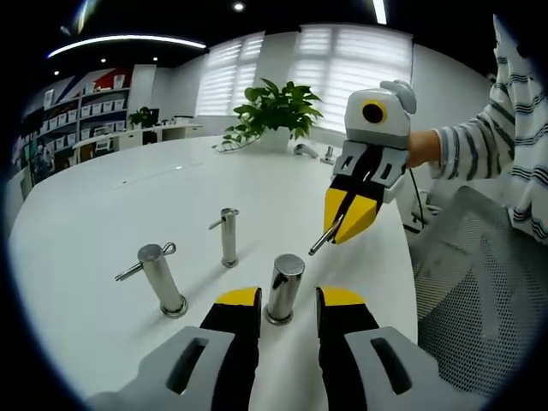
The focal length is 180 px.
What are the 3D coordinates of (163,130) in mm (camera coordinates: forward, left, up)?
(2777, 2443, 1571)

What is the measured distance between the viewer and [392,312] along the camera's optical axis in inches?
5.80

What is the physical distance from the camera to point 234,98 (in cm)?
275.4

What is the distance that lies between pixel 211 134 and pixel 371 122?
3.712 meters

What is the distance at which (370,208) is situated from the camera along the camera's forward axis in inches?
5.60

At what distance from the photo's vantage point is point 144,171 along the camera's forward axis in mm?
381

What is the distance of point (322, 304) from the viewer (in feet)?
0.282

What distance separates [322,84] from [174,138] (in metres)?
2.629

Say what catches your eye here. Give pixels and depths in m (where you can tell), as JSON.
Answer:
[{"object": "potted plant", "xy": [274, 106], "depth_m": 0.693}, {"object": "mesh chair", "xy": [479, 283]}, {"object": "striped sleeve", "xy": [510, 128]}]

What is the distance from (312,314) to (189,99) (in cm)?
467.5

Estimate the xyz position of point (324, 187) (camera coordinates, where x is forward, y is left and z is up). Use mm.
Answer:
(475, -102, 57)

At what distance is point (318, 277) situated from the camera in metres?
0.189

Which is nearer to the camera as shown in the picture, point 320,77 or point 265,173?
point 265,173

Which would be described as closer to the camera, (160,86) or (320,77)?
(320,77)

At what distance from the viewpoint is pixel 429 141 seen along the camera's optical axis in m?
0.190

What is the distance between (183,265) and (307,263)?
5.58 inches

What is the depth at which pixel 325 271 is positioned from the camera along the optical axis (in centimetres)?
20.0

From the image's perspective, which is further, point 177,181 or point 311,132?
point 311,132
